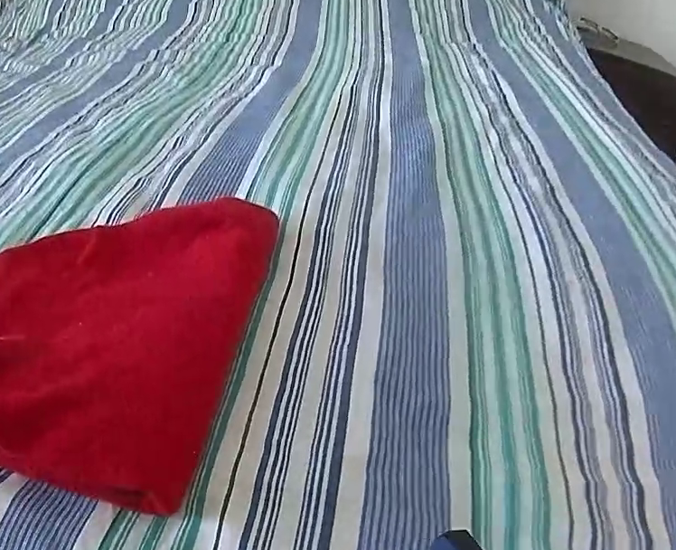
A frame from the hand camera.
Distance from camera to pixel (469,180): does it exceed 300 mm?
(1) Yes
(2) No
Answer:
1
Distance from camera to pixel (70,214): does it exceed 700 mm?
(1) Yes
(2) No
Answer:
2
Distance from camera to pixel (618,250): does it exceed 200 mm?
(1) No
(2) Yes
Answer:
2
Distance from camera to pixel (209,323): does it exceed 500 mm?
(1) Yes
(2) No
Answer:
2
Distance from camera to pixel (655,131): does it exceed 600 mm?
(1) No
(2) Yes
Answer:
2
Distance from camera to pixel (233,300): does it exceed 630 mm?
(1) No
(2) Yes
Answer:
1
